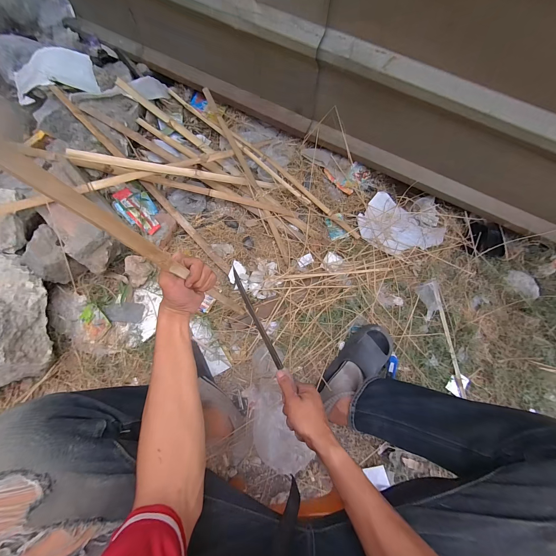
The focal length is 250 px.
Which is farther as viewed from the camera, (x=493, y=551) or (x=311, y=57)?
(x=311, y=57)

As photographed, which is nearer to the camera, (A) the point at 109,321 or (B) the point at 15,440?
(B) the point at 15,440

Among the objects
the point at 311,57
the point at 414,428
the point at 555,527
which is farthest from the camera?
the point at 311,57

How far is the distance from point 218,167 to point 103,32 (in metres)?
0.740

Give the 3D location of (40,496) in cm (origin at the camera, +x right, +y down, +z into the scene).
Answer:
(-24.3, 22.3, 25.6)

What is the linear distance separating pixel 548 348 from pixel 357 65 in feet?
3.166

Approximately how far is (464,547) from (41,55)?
1.660 metres

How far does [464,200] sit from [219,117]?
89.5 centimetres

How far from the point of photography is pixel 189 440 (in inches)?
13.42

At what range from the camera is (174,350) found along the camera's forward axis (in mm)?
397

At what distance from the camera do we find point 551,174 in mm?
718

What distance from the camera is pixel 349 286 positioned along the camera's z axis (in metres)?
0.806

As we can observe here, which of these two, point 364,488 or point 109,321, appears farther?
point 109,321

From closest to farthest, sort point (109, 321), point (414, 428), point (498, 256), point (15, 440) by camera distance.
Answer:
point (15, 440), point (414, 428), point (109, 321), point (498, 256)

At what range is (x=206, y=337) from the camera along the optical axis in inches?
30.51

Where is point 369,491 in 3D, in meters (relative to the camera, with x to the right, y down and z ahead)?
(0.131, 0.305, 0.358)

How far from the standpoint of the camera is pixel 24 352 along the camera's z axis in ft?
1.986

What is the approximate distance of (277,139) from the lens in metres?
0.940

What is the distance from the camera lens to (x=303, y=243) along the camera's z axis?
85.6 cm

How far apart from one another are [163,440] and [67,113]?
1.076 metres

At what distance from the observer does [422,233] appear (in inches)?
34.05

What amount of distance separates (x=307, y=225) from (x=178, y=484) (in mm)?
738

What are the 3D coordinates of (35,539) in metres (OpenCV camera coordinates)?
(-0.241, 0.260, 0.249)
